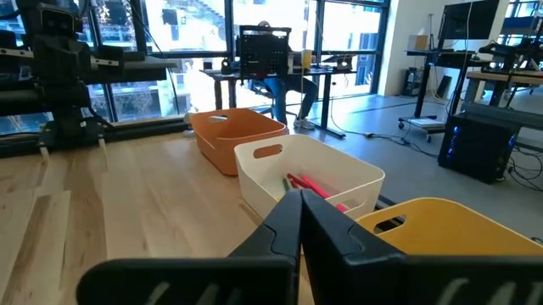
Prompt: What's the as-the-crow-flies distance from the surface at column 134, row 272 to the surface at column 421, row 31? Answer in a sentence.
Response: As the crow flies, the surface at column 134, row 272 to the surface at column 421, row 31 is 590 cm.

Prompt: Guess how far the surface at column 434, row 19 is from the lens. Answer in a sentence.
Response: From where the picture was taken, the surface at column 434, row 19 is about 497 cm away.

Prompt: Who's farther from the camera here, the surface at column 134, row 272 or the surface at column 421, row 31? Answer in a sentence.
Response: Of the surface at column 134, row 272 and the surface at column 421, row 31, the camera is farther from the surface at column 421, row 31.

Prompt: What's the distance to the surface at column 503, row 250 from the camera position? Answer in a sentence.
Response: The surface at column 503, row 250 is at a depth of 26 cm.

Prompt: Depth of the surface at column 373, row 53 from the viewer? Answer in a sentence.
Response: The z-distance from the camera to the surface at column 373, row 53 is 494 cm.

Prompt: what depth is the surface at column 40, row 171 at
Answer in a sentence.
Response: Looking through the camera, the surface at column 40, row 171 is about 51 cm away.

